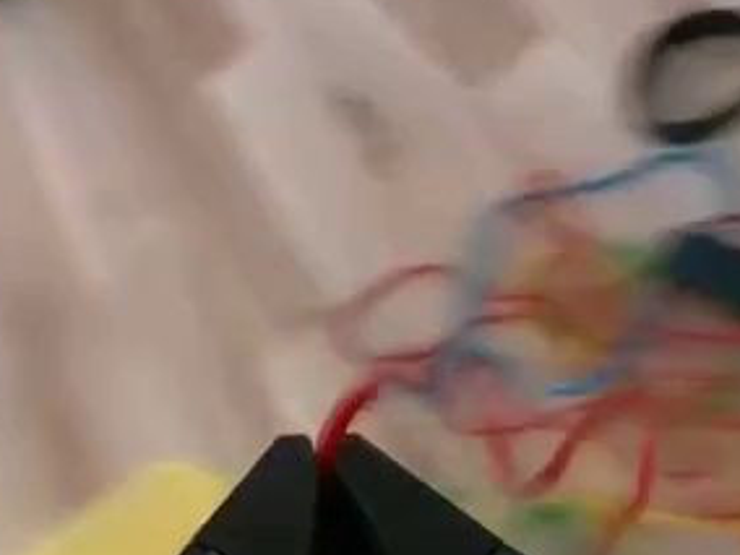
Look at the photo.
**Question:** Please report the distance between the lens and the spot at (217, 126). Answer in millimetres. No need to be exact. Answer in a sentence.
**Answer:** The estimated depth of the spot at (217, 126) from the camera is 406 millimetres.

**Question:** Tell me the distance from the viewpoint to the spot at (467, 467). Answer in millimetres. No need to be exact. Answer in a sentence.
**Answer:** The range from the camera to the spot at (467, 467) is 310 millimetres.

**Question:** What's the camera depth reading for the spot at (142, 412), in millimetres? No need to be exact. Answer in a sentence.
**Answer:** Seen from the camera, the spot at (142, 412) lies at a depth of 370 millimetres.

**Question:** Tell me the distance between the spot at (446, 439) and the spot at (467, 467). Answer in millimetres. No need to be exact. Answer in a sentence.
**Answer:** A string stretched from the spot at (446, 439) to the spot at (467, 467) would measure 13 millimetres.

**Question:** Depth check: is the spot at (446, 439) in front of the spot at (264, 95) from the camera's point of view? Yes or no?
**Answer:** yes

**Question:** How far apart are the spot at (142, 412) and the spot at (264, 95) in real space, point to point, in millimetres? No need to be exact. Answer in a sentence.
**Answer:** The spot at (142, 412) and the spot at (264, 95) sit about 159 millimetres from each other.

